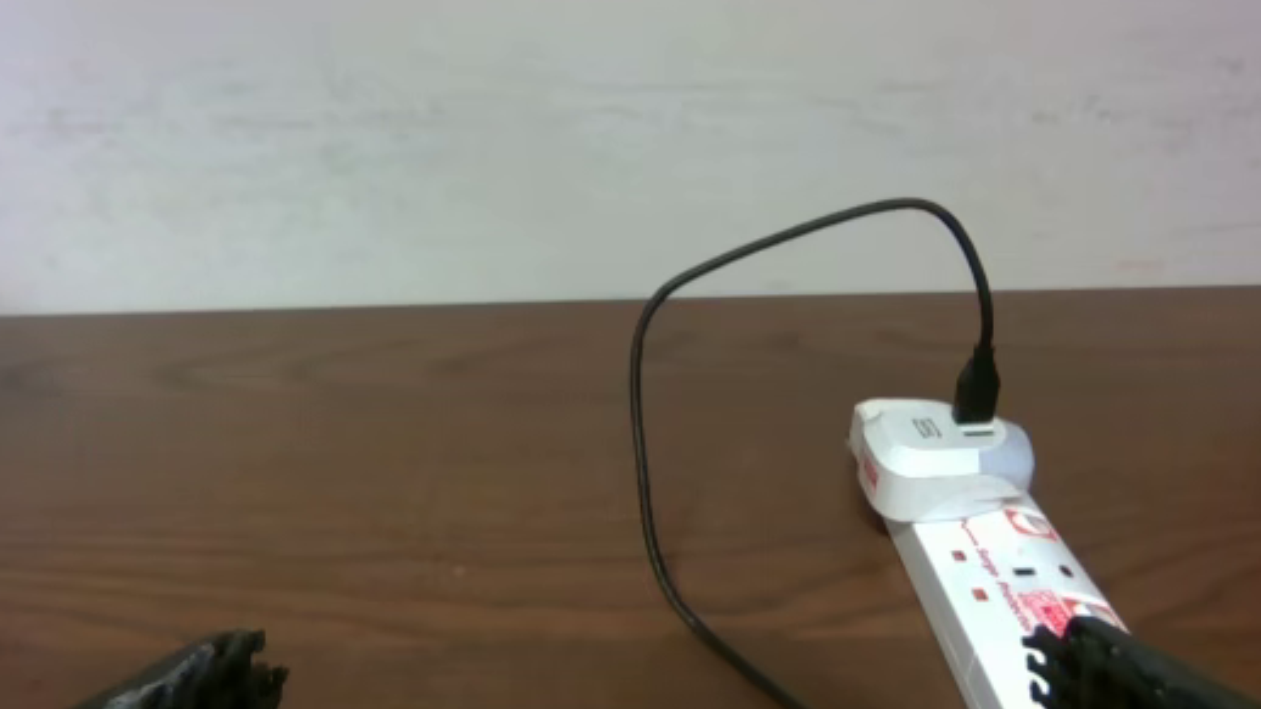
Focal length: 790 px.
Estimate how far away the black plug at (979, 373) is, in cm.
35.3
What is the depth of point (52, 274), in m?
0.610
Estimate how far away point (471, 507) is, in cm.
39.6
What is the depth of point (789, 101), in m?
0.545
